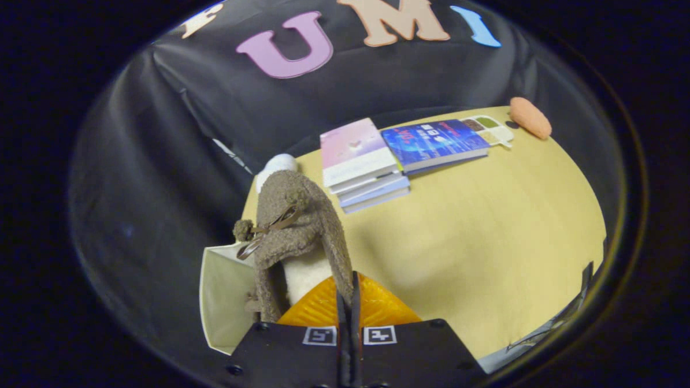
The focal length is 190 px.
The surface at (218, 125) vs the blue book at (435, 143), which is nearer the lens?
Of the surface at (218, 125) and the blue book at (435, 143), the one in front from the camera's view is the blue book at (435, 143).
Can you tell if the yellow table at (484, 232) is closer to the camera than the surface at (316, 86)? Return a boolean.
True
What distance is there between the cream storage box at (221, 296) and the yellow table at (484, 232)?
The distance of the cream storage box at (221, 296) from the yellow table at (484, 232) is about 0.570 metres.
I'd like the distance from the camera to the small colour-swatch card at (490, 129).
The small colour-swatch card at (490, 129) sits 0.456 metres from the camera.
Identify whichever of the surface at (485, 230) and the surface at (435, 145) lies farther from the camera.
Measured from the camera, the farther of the surface at (485, 230) and the surface at (435, 145) is the surface at (435, 145).
Tell me if the cream storage box at (221, 296) is beyond 0.17 metres from the camera. Return a boolean.
True
I'd like the distance from the camera to the surface at (456, 231).
From where the picture was taken, the surface at (456, 231) is about 0.334 metres away.
